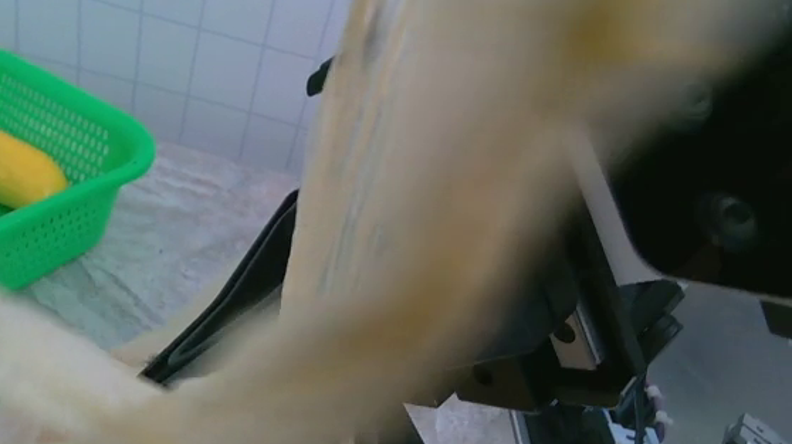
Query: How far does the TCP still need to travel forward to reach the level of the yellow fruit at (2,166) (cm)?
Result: 34.0 cm.
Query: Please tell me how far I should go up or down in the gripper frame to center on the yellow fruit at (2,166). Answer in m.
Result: 0.106 m down.
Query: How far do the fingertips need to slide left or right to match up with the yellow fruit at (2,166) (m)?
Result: 0.273 m to the left.
